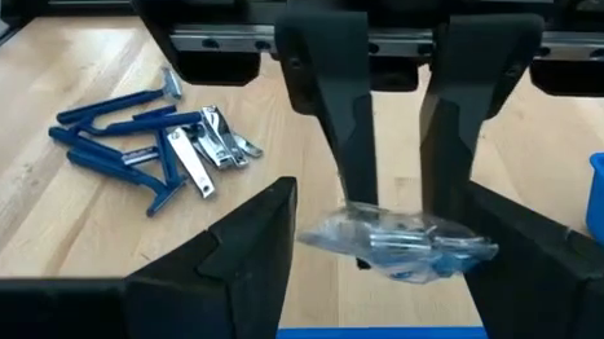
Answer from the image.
Distance from the fingertips to the T-shaped plastic razors seen at (129,126): 33 centimetres.
For the fingertips to be even with the nail clippers seen at (214,140), the arm must advance 24 centimetres.
I need to move sideways to line up with the nail clippers seen at (214,140), and the move is 11 centimetres to the left.
